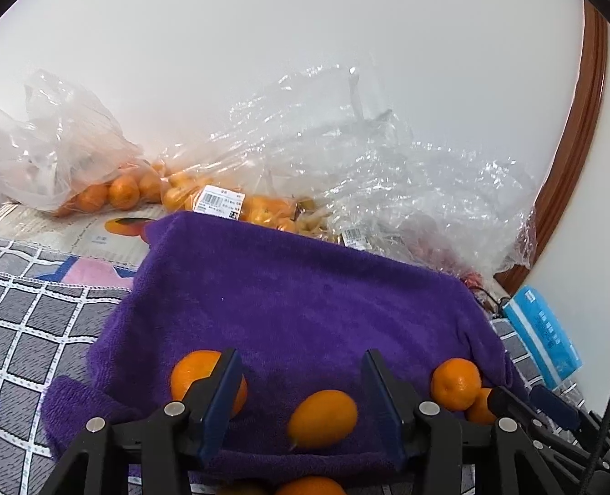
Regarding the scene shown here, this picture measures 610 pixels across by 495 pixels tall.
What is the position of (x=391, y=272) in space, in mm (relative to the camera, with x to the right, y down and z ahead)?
(93, 25, 291)

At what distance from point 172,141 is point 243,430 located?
35.3 cm

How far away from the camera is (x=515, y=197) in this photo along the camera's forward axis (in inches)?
9.51

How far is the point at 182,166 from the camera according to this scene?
305mm

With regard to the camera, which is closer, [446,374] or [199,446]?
[199,446]

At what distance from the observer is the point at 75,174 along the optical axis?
0.178 meters

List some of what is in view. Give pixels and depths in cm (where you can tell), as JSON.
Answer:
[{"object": "purple towel", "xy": [306, 304], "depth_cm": 23.5}, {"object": "round orange", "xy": [197, 377]}, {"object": "oval orange fruit", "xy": [324, 418], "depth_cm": 12.1}]

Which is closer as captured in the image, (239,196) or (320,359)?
(320,359)

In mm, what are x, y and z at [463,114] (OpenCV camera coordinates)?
(261, -231, 377)

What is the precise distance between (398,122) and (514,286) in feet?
1.601

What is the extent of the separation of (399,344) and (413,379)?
0.039 m

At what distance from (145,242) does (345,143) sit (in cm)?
25.5

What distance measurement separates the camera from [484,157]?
23.2 centimetres

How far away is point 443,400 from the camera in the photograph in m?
0.168

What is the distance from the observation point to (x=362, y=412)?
15.9 centimetres

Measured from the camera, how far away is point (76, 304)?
150 millimetres

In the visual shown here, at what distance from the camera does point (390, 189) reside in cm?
31.0

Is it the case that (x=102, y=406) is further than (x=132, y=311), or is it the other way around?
(x=132, y=311)
